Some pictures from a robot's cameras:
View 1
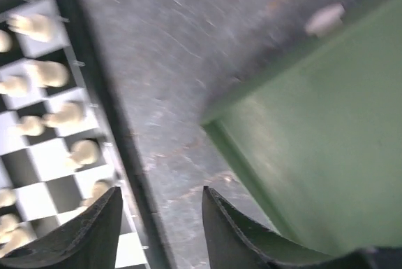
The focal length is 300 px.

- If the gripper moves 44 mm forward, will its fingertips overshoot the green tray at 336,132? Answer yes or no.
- No
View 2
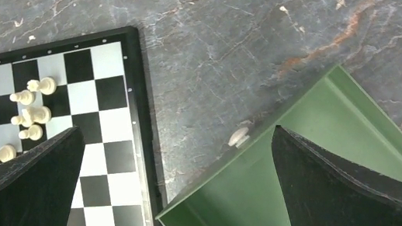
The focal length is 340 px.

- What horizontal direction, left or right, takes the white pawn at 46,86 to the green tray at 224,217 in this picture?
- Right
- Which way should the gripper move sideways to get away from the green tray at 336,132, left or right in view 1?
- Left
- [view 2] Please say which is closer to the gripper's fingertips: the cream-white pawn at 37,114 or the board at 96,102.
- The board
